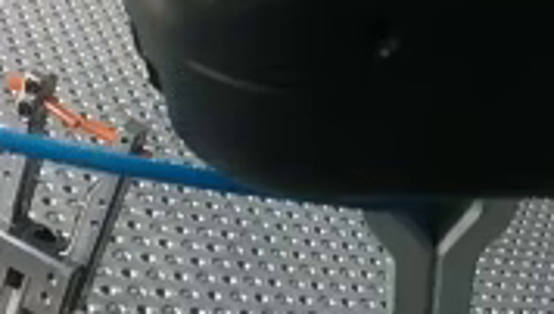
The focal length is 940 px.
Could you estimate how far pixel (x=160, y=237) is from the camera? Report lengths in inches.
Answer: The camera is 20.5 in from pixel (x=160, y=237).
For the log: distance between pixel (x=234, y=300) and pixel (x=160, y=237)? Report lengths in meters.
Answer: About 0.055 m apart.
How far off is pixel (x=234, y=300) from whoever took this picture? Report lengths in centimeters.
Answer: The depth is 50.1 cm.
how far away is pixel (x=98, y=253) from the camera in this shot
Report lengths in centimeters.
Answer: About 26.9 cm from the camera.
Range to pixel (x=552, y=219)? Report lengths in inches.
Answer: Its depth is about 29.9 in.
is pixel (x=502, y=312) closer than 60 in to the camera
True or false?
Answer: True
